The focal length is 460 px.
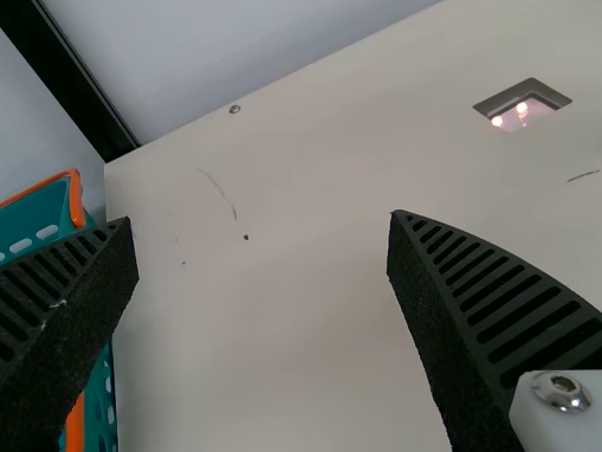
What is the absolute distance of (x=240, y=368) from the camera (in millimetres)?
313

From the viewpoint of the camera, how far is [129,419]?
12.24 inches

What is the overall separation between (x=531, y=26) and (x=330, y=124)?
9.20 inches

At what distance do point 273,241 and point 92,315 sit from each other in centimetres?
27.6

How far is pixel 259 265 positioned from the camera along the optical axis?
1.209 ft

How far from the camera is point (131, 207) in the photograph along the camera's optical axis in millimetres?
470

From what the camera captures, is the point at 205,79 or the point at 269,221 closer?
the point at 269,221

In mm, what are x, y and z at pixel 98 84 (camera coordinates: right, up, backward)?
(-235, 164, -529)

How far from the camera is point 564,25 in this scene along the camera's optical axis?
46.1cm

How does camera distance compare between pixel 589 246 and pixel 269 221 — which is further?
pixel 269 221

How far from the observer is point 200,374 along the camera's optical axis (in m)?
0.32

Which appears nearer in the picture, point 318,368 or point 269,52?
point 318,368

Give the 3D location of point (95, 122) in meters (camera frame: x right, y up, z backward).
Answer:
(-0.235, 0.118, -0.519)

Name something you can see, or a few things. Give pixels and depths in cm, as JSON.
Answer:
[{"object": "basket", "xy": [76, 199], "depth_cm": 39.6}]

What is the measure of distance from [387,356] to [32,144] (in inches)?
19.57

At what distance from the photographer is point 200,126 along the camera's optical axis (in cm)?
53.7

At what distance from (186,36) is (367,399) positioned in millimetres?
449

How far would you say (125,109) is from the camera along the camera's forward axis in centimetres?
55.9
